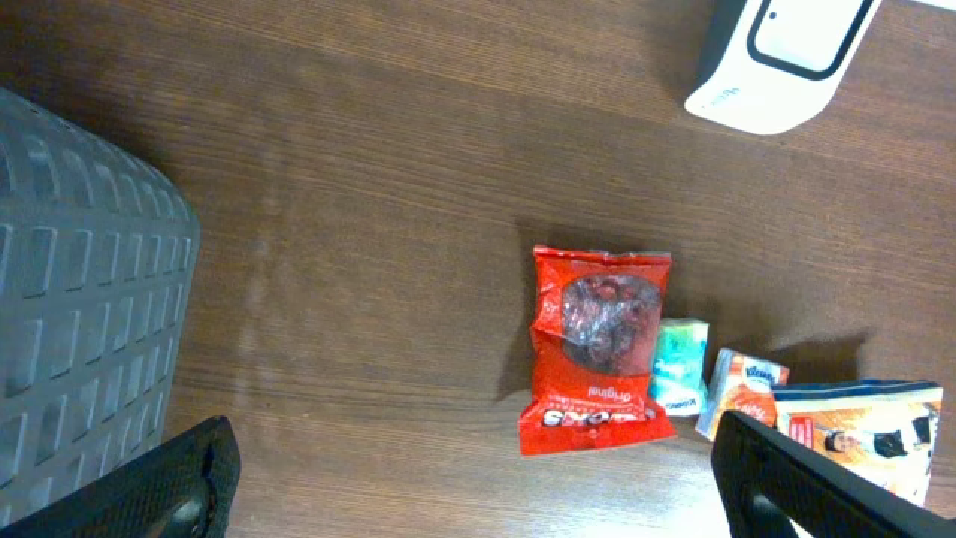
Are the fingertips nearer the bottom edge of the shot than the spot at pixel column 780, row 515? No.
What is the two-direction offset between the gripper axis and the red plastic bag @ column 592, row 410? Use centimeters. The gripper should go 8.4 centimeters to the right and 18.4 centimeters down.
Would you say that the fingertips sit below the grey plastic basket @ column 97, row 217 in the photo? Yes.
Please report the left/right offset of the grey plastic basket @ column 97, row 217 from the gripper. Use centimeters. 16.4 centimeters to the left, roughly.
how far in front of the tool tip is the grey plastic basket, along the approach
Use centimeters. 12.4 centimeters forward.
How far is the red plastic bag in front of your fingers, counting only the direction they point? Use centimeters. Looks like 21.2 centimeters.
